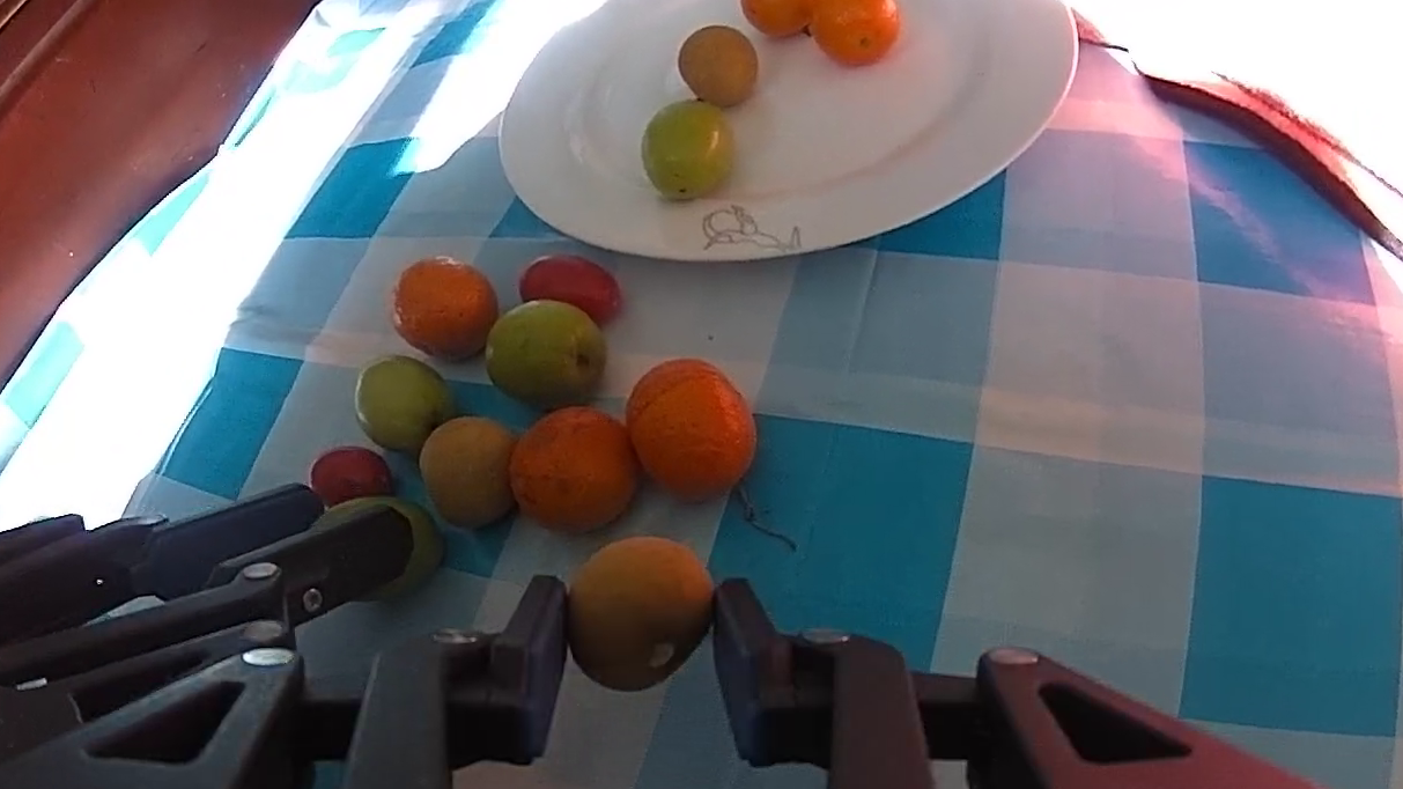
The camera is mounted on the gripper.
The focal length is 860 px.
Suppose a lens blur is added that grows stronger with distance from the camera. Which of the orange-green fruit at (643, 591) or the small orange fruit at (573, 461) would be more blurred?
the small orange fruit

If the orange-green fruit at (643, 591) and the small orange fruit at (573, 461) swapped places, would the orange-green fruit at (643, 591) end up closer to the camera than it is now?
no

